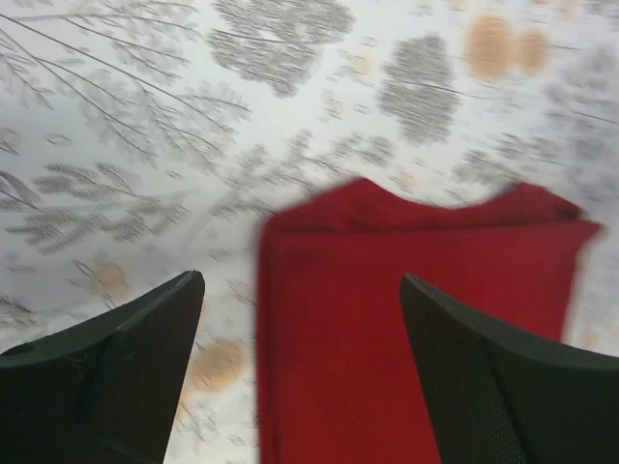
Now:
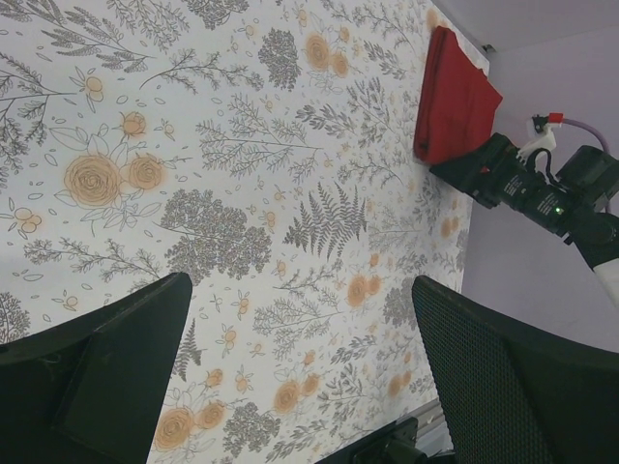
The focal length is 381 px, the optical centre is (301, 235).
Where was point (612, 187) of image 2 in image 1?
out of view
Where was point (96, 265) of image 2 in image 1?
out of view
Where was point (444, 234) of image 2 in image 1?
out of view
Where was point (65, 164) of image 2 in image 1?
hidden
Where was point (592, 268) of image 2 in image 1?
out of view
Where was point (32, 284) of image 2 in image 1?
out of view
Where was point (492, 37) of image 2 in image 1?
out of view
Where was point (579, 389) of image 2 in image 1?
on the gripper
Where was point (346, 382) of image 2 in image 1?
out of view
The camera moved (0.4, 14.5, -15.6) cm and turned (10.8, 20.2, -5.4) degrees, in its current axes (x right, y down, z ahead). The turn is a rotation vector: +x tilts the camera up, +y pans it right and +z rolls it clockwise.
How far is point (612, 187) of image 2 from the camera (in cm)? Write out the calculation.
In image 1: out of view, so can't triangulate
Depth by eye ≈ 49.2 cm
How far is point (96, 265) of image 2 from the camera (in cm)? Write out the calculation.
In image 1: out of view, so can't triangulate
Depth by eye ≈ 29.4 cm
